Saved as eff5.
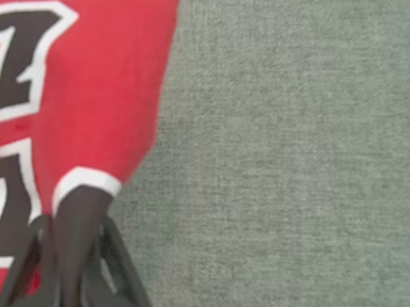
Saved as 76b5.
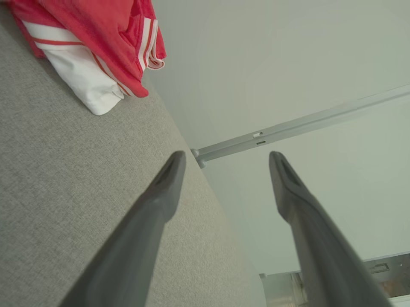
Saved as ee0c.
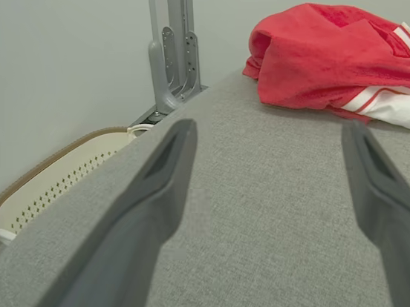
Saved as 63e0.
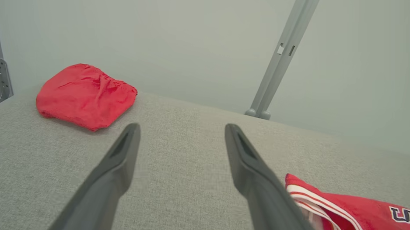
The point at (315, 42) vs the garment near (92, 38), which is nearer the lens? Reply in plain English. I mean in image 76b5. Comparing the point at (315, 42) with the garment near (92, 38), the nearer to the camera is the garment near (92, 38).
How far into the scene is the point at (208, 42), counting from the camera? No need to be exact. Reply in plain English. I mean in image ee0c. The distance from the camera to the point at (208, 42) is 0.89 meters.
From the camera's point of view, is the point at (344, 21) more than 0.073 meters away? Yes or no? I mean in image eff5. Yes.
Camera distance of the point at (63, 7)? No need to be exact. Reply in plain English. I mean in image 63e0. Measured from the camera, the point at (63, 7) is 0.58 meters away.
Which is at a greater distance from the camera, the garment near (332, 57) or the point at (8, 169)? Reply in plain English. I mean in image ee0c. Of the garment near (332, 57) and the point at (8, 169), the one farther from the camera is the point at (8, 169).
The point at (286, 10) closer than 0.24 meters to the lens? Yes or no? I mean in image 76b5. No.
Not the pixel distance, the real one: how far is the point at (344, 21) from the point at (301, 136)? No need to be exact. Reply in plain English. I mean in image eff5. Between the point at (344, 21) and the point at (301, 136), the distance is 0.04 meters.
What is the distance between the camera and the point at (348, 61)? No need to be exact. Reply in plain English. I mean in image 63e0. From the lens, the point at (348, 61) is about 0.77 meters away.
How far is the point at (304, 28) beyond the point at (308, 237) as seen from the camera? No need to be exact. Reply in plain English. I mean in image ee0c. Compared with the point at (308, 237), the point at (304, 28) is farther from the lens by 0.11 meters.
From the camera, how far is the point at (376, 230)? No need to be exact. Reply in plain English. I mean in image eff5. Along the camera's viewing axis, the point at (376, 230) is 0.15 meters out.
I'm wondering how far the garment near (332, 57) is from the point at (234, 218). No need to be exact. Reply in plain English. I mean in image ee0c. The segment joining the point at (234, 218) and the garment near (332, 57) has a length of 0.18 meters.
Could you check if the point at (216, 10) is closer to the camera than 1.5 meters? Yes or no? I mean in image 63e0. Yes.
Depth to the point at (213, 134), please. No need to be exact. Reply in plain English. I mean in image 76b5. The point at (213, 134) appears at a camera distance of 0.73 meters.
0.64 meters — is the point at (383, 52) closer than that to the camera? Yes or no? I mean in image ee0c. Yes.
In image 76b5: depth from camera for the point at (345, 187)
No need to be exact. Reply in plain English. The distance from the camera to the point at (345, 187) is 0.78 meters.
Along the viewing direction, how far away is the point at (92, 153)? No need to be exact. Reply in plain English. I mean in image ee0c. The camera is separated from the point at (92, 153) by 0.70 meters.
